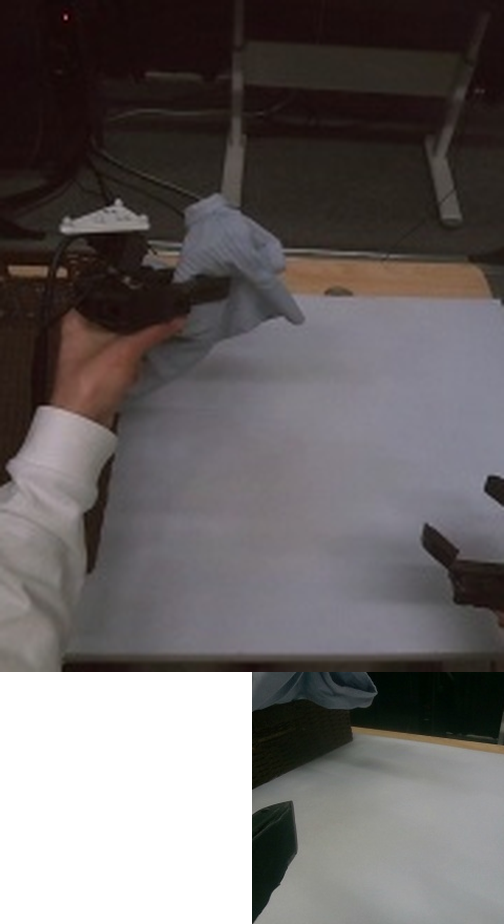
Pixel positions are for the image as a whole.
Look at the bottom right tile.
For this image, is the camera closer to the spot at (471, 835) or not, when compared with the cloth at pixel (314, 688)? Yep
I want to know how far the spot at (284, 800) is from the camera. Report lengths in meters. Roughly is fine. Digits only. 0.36
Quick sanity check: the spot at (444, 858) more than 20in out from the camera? Nope
